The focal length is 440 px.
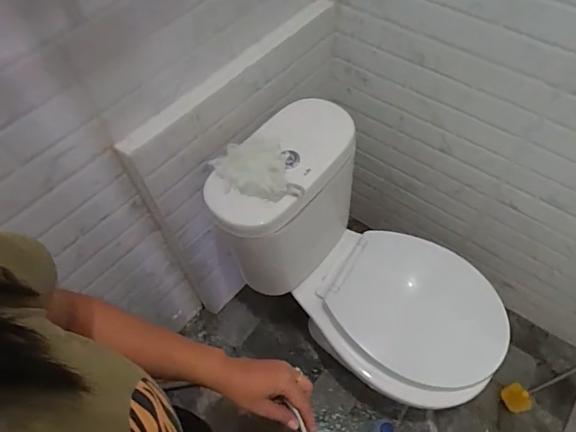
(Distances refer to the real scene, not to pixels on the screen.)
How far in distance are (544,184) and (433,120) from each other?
304 millimetres

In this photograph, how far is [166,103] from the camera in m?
0.84

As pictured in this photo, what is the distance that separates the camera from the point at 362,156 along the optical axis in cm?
136.8

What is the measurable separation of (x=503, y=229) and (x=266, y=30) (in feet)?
2.80

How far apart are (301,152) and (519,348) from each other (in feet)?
3.70

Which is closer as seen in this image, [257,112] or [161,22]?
[161,22]

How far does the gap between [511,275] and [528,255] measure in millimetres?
139

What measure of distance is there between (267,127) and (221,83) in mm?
133

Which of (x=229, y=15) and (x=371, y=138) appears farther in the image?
(x=371, y=138)

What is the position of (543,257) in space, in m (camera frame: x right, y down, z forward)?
(0.705, 0.115, 1.207)

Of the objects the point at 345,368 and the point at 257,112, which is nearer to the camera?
the point at 257,112

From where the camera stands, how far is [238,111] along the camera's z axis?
96.8 centimetres

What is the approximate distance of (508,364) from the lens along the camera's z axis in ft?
4.89

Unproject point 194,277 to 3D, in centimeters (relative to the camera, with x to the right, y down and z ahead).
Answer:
(-28.8, 18.8, 134.6)

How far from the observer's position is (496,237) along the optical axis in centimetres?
129.5

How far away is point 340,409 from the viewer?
4.483ft

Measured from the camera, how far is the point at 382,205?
151.6 centimetres

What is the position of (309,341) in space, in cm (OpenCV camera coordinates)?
(6.9, 41.3, 143.4)

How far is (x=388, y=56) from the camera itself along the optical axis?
3.441ft

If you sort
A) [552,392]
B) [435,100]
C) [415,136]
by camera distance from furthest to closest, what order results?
[552,392], [415,136], [435,100]

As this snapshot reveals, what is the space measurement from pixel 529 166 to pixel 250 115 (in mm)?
666

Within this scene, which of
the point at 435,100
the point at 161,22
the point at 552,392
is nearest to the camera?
the point at 161,22

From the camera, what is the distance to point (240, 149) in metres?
0.85
